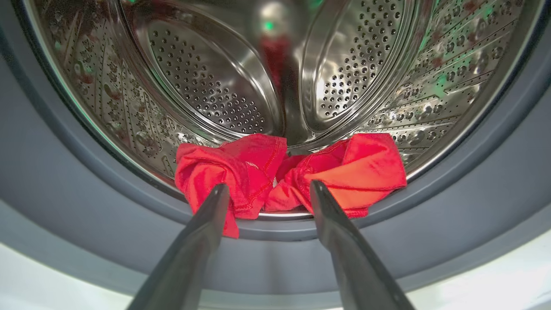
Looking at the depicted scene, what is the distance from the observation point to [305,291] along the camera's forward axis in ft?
0.474

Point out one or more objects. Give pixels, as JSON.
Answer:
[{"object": "clothes", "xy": [240, 168]}, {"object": "drum", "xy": [206, 86]}]
